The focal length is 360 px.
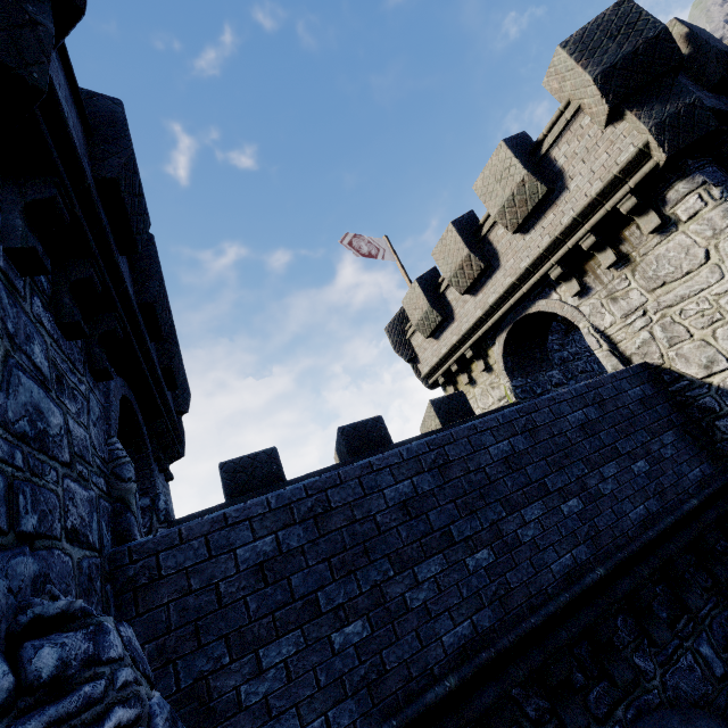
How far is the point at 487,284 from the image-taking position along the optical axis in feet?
35.6

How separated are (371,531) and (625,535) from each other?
4096 millimetres

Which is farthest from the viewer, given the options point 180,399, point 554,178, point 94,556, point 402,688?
point 180,399

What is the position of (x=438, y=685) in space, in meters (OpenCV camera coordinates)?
(0.80, 3.45, 3.90)

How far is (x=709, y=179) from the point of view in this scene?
6.61 meters

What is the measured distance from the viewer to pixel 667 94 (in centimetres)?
659

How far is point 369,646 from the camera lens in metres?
3.92

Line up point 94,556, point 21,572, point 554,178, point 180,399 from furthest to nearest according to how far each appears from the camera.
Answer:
point 180,399, point 554,178, point 94,556, point 21,572

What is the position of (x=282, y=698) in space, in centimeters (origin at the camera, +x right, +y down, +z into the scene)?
(-78, 323, 351)

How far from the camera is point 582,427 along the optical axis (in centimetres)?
641

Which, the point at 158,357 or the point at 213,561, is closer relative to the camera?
the point at 213,561

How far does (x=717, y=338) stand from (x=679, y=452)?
7.36ft

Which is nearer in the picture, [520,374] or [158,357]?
[158,357]

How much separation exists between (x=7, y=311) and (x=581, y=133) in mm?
9914

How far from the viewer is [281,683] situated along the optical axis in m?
3.57

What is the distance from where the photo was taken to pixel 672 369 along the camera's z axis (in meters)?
7.54

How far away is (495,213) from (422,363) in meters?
6.53

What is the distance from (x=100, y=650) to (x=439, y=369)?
12.7 m

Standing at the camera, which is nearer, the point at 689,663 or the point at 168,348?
the point at 689,663

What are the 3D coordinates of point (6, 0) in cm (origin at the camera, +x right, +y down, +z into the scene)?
(-256, -260, 260)

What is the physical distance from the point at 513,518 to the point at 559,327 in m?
13.2

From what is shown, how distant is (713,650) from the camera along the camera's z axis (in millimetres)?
5633

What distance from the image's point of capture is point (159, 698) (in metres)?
2.09
